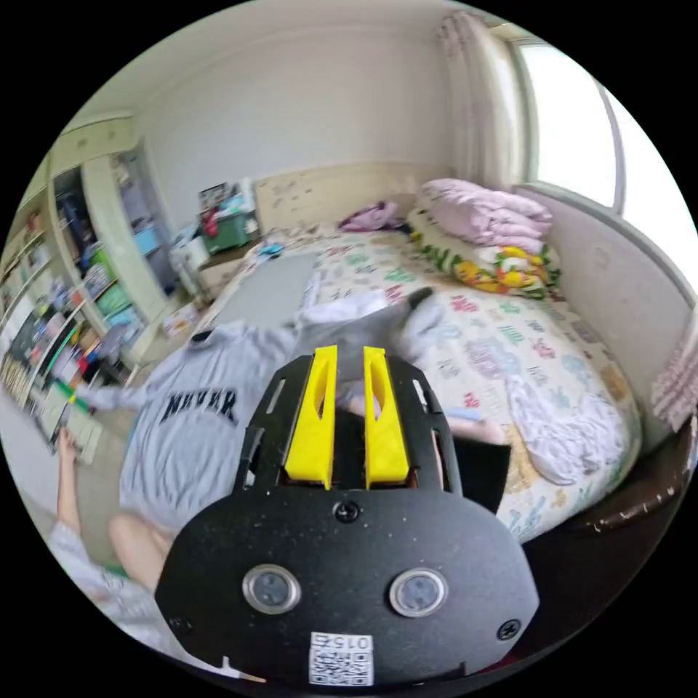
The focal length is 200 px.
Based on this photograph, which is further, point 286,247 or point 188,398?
point 286,247

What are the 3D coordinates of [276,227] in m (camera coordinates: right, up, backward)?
(-0.774, 1.335, -1.838)

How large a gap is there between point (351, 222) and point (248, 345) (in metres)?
1.710

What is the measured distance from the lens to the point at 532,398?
49.5 cm

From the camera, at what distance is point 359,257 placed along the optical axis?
1.313 metres

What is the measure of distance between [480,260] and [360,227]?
4.348 ft

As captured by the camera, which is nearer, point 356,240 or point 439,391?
point 439,391

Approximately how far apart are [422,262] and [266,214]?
1785mm

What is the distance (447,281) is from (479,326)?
1.272ft

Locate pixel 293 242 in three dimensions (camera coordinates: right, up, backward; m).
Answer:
(-0.509, 1.001, -1.642)

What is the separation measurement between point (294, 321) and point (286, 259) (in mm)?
854

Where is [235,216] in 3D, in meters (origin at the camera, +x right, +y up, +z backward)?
(-1.139, 1.372, -1.583)

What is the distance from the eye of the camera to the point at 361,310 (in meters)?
0.680

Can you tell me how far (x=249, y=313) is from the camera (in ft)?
3.043

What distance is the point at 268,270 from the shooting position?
4.311 ft

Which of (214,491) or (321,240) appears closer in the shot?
(214,491)

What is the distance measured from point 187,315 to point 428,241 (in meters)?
2.450

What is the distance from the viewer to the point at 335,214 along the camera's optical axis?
1876 millimetres

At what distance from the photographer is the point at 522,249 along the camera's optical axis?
2.454 feet

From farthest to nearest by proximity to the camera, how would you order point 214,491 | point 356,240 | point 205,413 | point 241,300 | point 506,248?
1. point 356,240
2. point 241,300
3. point 506,248
4. point 205,413
5. point 214,491

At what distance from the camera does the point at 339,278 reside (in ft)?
3.628

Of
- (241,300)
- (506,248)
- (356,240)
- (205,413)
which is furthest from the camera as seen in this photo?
(356,240)

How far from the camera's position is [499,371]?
580 mm
